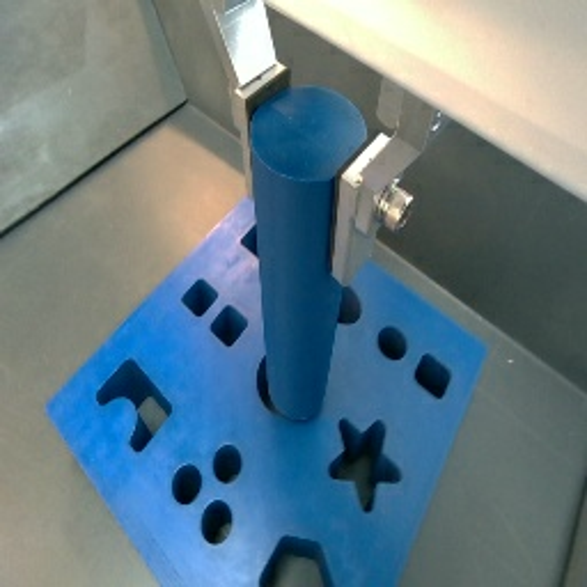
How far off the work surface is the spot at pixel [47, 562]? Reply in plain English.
It's 0.000 metres up.
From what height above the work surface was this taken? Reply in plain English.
It's 0.282 metres up.
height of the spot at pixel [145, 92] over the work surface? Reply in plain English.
It's 0.025 metres up.
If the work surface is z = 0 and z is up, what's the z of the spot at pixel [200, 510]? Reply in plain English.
Its height is 0.049 metres.
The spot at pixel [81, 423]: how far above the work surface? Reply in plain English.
Its height is 0.050 metres.
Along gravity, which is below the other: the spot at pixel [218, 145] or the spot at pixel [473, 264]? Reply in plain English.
The spot at pixel [218, 145] is lower.
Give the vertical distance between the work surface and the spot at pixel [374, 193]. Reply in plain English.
Its height is 0.210 metres.
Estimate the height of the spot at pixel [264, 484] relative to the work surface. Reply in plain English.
It's 0.049 metres up.
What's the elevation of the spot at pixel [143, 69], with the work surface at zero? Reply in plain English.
It's 0.040 metres up.
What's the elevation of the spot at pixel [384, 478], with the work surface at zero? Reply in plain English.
It's 0.029 metres up.
